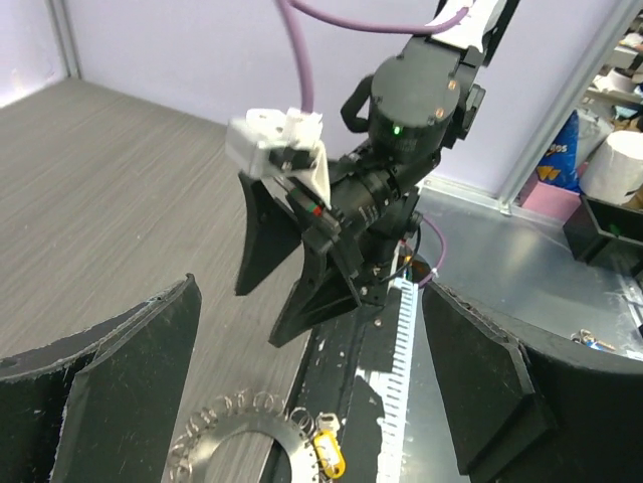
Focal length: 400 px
- Pixel (110, 160) is further than pixel (395, 356) by how much? A rough figure will do. Tell me briefly.
- 17cm farther.
- Pixel (183, 35) is further than the yellow key located at (329, 455) by how much? A rough figure will do. Tell me briefly.
- 37cm farther.
- Pixel (212, 406) is further than pixel (252, 192) by how much? A rough figure will do. Tell me briefly.
- 13cm farther.
- What distance is pixel (70, 320) from the camera at? A rough figure will do. Tell me briefly.
- Approximately 47cm.
- what depth is pixel (187, 297) at
A rough figure will do. Tell me briefly.
- Roughly 13cm from the viewpoint.
